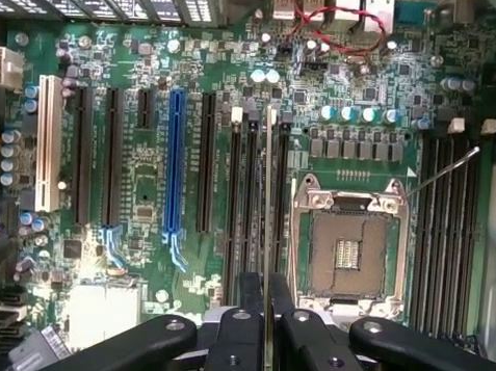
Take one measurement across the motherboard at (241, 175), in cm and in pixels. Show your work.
Physical size ≈ 28.8 cm
Opposite edges: (4, 188), (449, 164)
Size in the image = √((449 − 4)² + (188 − 164)²) = 446 px
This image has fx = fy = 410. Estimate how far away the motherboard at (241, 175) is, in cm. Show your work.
Distance = focal length × physical size ÷ size in the image = 410 × 28.8 ÷ 446 = 26.5 cm
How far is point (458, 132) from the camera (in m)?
0.250
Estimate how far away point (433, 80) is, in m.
0.262
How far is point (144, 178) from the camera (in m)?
0.266
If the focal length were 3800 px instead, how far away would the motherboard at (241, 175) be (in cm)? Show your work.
Distance = focal length × physical size ÷ size in the image = 3800 × 28.8 ÷ 446 = 245.4 cm
